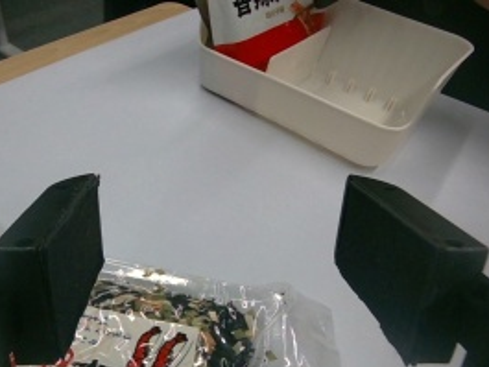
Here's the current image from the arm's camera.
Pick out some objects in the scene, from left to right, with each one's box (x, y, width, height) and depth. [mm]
1. white plastic basket: [199, 0, 273, 168]; 456 mm
2. red and white packet: [209, 0, 118, 72]; 387 mm

